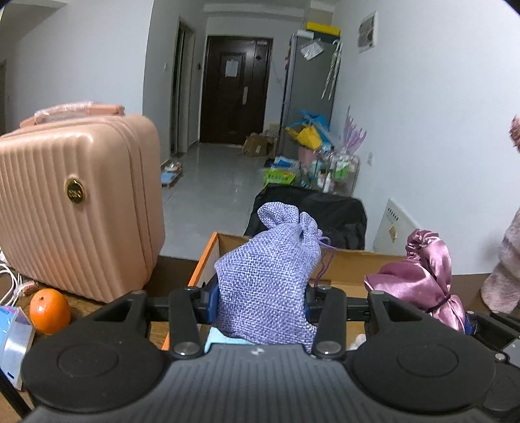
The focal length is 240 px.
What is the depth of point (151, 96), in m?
2.211
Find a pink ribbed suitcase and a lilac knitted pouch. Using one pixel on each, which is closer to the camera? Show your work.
Pink ribbed suitcase: at (82, 222), depth ≈ 20.4 cm
Lilac knitted pouch: at (264, 276), depth ≈ 12.2 cm
Depths: 12.2 < 20.4
Closer: lilac knitted pouch
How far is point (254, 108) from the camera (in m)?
4.120
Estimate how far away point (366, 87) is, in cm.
157.6
